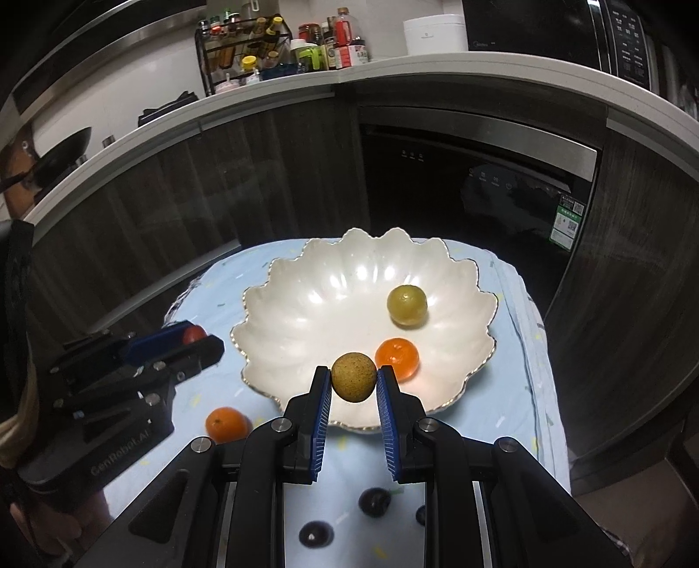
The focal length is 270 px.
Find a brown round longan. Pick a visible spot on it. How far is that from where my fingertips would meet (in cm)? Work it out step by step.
Where the fingertips would meet: at (355, 374), depth ~ 12.9 cm
Brown round longan: at (353, 377), depth ~ 11.1 cm
Forward = object depth - fingertip depth = 11.1 - 12.9 = -1.8 cm
Right of the fingertips ~ -0.1 cm
Down from the fingertips ~ -0.4 cm
Total distance = sqrt(forward**2 + right**2 + down**2) = sqrt((-1.8)**2 + (-0.1)**2 + (-0.4)**2) = 1.8 cm
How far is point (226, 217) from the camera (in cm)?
61.8
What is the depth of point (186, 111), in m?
0.390
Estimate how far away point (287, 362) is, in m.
0.295
